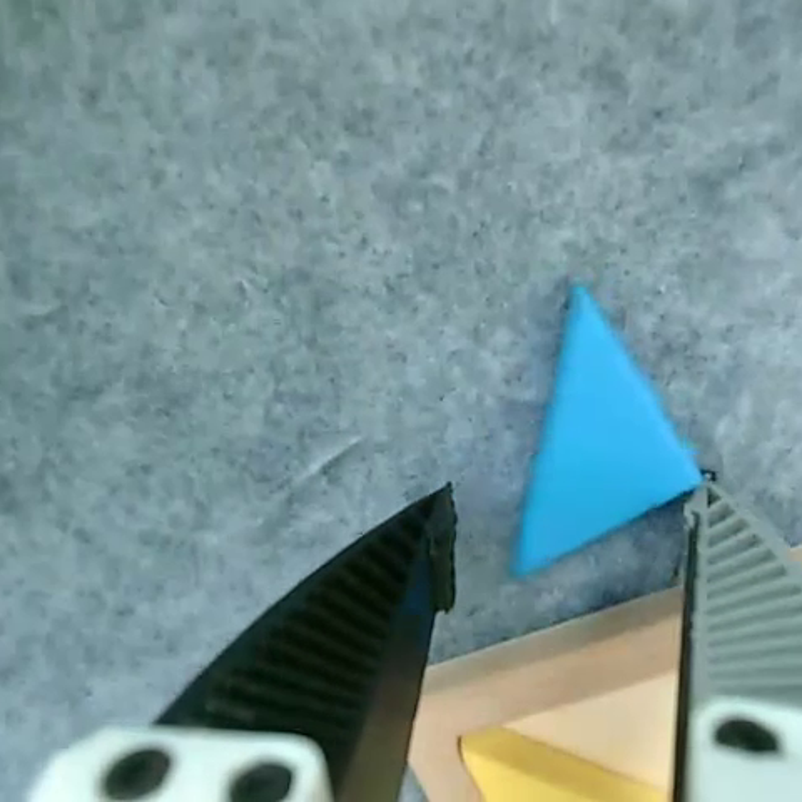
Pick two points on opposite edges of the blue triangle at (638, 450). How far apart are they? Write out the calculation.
True size ≈ 2.3 cm
Edge pixels: (543, 429), (694, 463)
Size in the image = √((694 − 543)² + (463 − 429)²) = 155 px
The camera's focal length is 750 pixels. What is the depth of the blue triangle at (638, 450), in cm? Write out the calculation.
Depth = focal length × true size / size in the image = 750 × 2.3 / 155 = 11.1 cm
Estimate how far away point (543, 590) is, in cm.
12.9
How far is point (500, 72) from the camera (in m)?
0.104
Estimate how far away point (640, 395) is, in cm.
10.9
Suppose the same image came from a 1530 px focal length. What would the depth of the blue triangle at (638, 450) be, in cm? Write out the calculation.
Depth = focal length × true size / size in the image = 1530 × 2.3 / 155 = 22.7 cm
